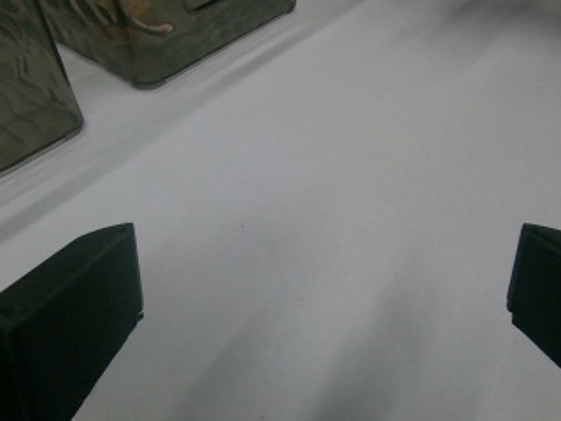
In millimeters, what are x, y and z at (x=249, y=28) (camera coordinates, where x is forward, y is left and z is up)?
(255, 20, 122)

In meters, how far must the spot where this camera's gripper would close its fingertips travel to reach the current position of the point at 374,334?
0.05

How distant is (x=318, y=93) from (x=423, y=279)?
12.6cm

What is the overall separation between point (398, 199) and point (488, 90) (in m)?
0.13

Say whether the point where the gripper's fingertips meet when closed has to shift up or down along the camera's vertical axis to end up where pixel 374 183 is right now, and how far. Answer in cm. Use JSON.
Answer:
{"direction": "up", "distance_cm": 2.1}

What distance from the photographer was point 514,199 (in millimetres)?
185

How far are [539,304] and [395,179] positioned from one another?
0.381 ft

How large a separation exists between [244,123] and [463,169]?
0.12 m

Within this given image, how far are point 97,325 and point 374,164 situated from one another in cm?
15.2

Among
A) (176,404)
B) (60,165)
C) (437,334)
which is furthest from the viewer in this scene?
(60,165)

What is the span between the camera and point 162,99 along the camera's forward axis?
20.9 centimetres

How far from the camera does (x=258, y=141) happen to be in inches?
7.68

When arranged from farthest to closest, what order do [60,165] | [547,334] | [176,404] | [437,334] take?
[60,165] → [437,334] → [176,404] → [547,334]

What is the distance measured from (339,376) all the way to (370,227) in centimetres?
6.6

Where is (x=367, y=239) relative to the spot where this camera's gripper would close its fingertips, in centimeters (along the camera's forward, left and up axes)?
(4.9, -2.5, -0.5)

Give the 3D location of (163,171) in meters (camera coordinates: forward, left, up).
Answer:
(0.177, 0.054, 0.018)

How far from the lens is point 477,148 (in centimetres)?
20.6

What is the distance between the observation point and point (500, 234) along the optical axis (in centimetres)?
17.1

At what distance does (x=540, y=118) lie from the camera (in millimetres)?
230

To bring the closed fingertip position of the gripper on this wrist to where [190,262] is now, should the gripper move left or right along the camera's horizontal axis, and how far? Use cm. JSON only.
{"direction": "left", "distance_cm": 4.7}

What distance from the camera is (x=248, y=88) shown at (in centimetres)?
22.2

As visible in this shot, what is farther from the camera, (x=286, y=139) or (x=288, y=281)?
(x=286, y=139)

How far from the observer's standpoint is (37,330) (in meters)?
0.06

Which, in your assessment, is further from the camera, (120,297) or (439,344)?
(439,344)

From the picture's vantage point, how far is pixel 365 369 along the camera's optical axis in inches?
5.06

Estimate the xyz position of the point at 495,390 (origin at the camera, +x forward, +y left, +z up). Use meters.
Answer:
(0.127, -0.073, -0.061)
